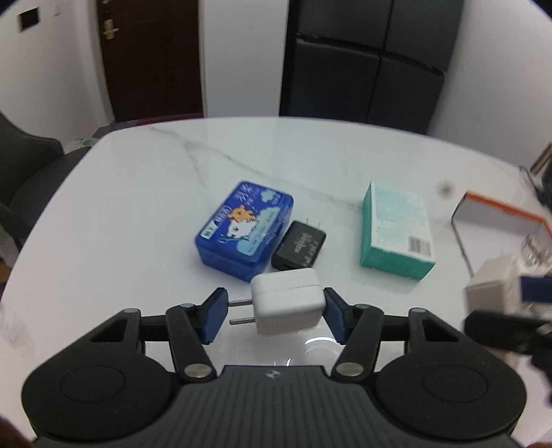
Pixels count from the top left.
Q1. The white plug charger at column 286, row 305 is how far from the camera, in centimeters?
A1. 13.2 centimetres

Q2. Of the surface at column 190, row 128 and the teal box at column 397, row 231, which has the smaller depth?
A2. The teal box at column 397, row 231

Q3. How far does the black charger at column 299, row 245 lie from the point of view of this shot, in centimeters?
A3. 22.1 centimetres

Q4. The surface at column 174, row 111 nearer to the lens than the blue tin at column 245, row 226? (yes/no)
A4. No

